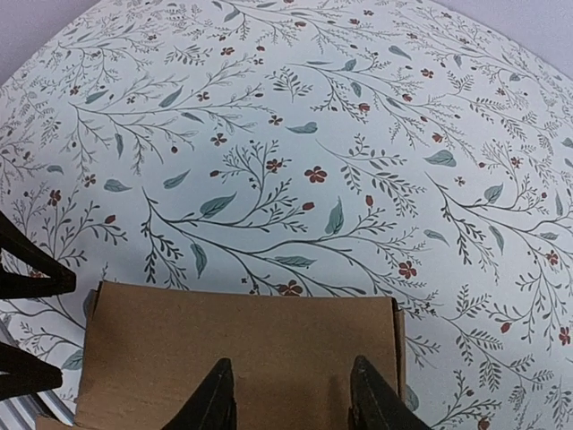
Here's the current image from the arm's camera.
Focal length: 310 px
[INFO] left/right shift for the red flower located at (406, 270): right 8.9 centimetres
[INFO] the cardboard located at (154, 340) left-right relation to gripper: left
[INFO] the cardboard located at (154, 340) distance along gripper axis: 3.8 centimetres
[INFO] fingers to the red flower located at (406, 270) forward along the approach axis: 11.3 centimetres
